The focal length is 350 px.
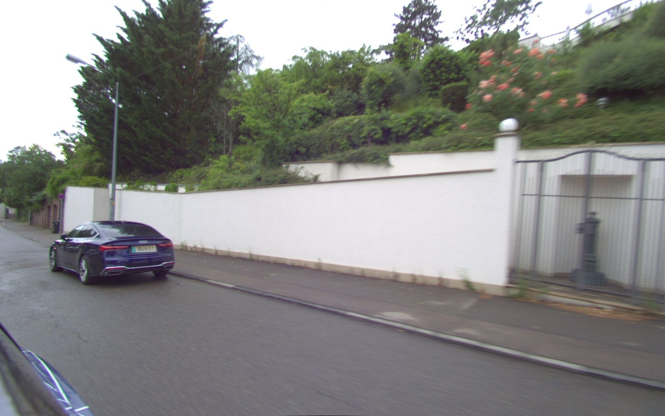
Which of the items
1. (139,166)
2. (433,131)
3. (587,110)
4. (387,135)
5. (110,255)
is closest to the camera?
(110,255)

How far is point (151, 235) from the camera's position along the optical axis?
26.0ft

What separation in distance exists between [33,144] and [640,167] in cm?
7987

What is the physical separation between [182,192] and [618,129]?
50.3 ft

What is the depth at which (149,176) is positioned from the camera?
22.0 m

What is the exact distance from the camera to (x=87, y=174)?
89.8ft

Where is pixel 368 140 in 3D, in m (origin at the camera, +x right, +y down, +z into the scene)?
(1.38, -2.18, 11.78)

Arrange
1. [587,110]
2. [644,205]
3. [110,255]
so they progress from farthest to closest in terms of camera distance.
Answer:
[587,110]
[110,255]
[644,205]

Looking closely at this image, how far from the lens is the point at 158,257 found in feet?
26.0

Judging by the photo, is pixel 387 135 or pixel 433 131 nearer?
pixel 433 131

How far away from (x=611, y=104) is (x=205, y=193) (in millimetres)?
12510

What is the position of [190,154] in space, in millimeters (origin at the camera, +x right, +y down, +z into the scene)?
(-7530, -2818, 18979)

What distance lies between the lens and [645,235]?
6.32m

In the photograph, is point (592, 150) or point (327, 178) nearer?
point (592, 150)

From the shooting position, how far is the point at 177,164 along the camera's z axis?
19952mm

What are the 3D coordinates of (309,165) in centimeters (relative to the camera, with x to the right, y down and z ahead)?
(-58, -131, 1127)

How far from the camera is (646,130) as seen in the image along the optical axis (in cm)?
647

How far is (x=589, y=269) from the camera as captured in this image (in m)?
6.72

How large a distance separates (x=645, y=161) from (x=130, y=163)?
25767 millimetres

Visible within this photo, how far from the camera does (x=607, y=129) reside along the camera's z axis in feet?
22.5

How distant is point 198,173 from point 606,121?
50.1 ft

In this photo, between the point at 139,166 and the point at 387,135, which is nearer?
the point at 387,135

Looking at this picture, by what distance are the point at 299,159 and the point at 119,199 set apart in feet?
38.7
